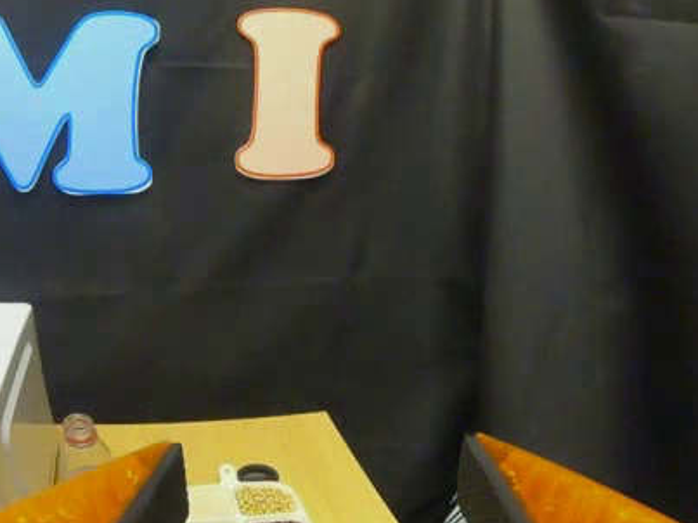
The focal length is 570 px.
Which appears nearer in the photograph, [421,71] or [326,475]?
[326,475]

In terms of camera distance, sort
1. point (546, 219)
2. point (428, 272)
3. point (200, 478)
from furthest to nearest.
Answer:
point (428, 272), point (546, 219), point (200, 478)

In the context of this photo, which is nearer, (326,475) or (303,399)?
(326,475)

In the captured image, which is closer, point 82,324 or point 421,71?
point 82,324

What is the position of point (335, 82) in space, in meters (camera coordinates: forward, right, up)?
(0.771, -0.018, 0.296)

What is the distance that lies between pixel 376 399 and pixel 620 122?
587 mm

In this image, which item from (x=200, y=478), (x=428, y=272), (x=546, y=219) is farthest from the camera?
(x=428, y=272)

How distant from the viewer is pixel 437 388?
881 millimetres

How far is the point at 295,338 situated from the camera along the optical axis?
794 millimetres

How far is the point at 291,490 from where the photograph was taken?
59.7 cm

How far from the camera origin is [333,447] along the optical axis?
699 mm

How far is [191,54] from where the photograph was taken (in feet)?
2.212

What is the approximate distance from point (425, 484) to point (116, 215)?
28.31 inches

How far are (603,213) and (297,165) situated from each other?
430 millimetres

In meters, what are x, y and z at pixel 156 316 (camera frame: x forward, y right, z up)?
(0.704, -0.254, -0.085)

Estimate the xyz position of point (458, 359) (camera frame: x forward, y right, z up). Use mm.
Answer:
(872, 176, -180)

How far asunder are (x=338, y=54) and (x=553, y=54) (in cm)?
32.6

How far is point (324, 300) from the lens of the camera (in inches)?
31.61

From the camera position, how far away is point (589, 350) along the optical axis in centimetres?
67.9

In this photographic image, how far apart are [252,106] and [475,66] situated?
375 mm

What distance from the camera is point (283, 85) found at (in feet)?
2.410

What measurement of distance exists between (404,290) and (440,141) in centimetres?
27.3

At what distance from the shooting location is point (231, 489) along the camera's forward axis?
589 mm
